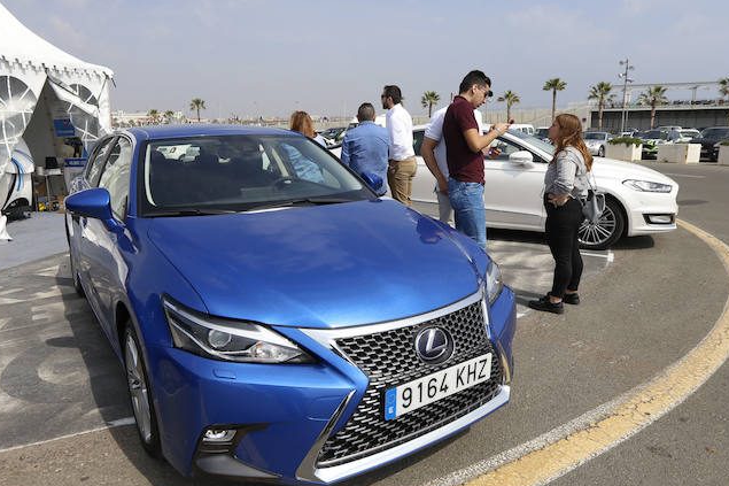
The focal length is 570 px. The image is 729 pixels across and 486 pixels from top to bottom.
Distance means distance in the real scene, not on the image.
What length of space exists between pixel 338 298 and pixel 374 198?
136 centimetres

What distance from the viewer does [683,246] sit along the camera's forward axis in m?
7.01

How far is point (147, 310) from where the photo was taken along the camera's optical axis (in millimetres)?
2267

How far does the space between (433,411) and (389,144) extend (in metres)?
4.55

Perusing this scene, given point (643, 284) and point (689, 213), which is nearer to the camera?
point (643, 284)

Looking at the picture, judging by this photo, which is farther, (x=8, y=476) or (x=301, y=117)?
(x=301, y=117)

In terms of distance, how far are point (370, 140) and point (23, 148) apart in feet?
22.0

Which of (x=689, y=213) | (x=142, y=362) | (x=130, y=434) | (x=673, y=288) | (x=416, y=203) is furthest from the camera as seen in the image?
(x=689, y=213)

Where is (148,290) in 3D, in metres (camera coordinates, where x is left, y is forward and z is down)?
(0.89, 2.31, 0.19)

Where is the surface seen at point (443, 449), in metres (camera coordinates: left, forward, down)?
(-0.36, 2.66, 0.95)

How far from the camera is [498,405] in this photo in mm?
2472

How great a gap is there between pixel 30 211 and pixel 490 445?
10037 mm

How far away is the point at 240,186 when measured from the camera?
3171 mm

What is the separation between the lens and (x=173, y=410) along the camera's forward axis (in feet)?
6.89

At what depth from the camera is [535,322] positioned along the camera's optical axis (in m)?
4.35

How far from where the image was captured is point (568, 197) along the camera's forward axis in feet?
14.2

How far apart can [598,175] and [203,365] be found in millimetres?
5906

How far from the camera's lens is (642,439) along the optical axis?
2.76 m

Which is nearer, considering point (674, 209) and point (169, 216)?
point (169, 216)

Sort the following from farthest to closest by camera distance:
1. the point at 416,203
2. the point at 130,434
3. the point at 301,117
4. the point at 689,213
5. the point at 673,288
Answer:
the point at 689,213 > the point at 416,203 > the point at 301,117 > the point at 673,288 > the point at 130,434

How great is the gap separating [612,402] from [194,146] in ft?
9.03

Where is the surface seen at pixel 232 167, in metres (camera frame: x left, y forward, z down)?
(0.77, 3.30, -0.44)

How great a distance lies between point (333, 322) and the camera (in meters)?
2.04
